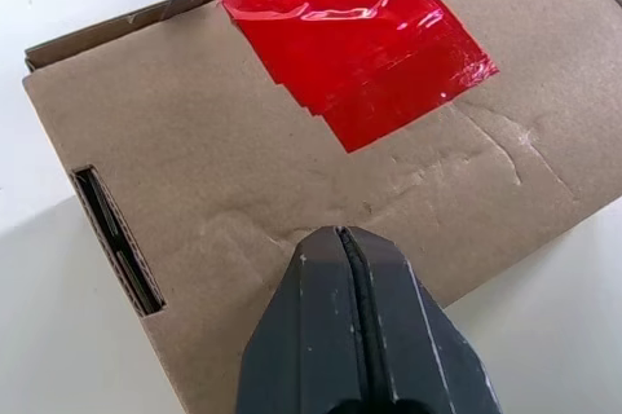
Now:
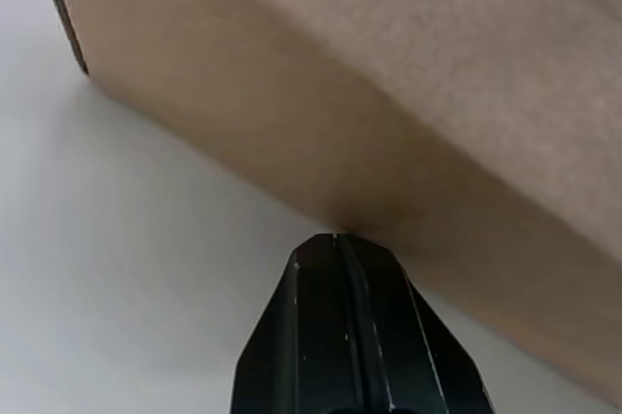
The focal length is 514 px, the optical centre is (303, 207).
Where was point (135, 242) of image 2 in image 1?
[159, 410]
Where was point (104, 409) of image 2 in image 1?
out of view
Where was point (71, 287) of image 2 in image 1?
out of view
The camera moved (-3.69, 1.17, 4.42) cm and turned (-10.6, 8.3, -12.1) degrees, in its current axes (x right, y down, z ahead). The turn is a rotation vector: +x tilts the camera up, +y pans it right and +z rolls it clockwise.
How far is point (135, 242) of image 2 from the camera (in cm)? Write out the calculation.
In image 1: (159, 410)
Lens distortion: small
Corrected for the turn = (159, 410) rotated by (10.6, -8.3, 12.1) degrees = (54, 273)
Shift in x = 54 − 135 = -81 px
Pixels from centre = 54 − 303 = -249 px
Depth = (focal length × move right − pixels from centre × move ahead) ÷ shift = (514 × (-3.69) − (-249) × 4.42) ÷ (-81) = (-1896.66 − (-1100.58)) ÷ (-81) = -796.08 ÷ (-81) = 9.8 cm
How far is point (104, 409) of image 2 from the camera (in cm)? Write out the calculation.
In image 1: out of view, so can't triangulate
Estimated depth ≈ 9.2 cm
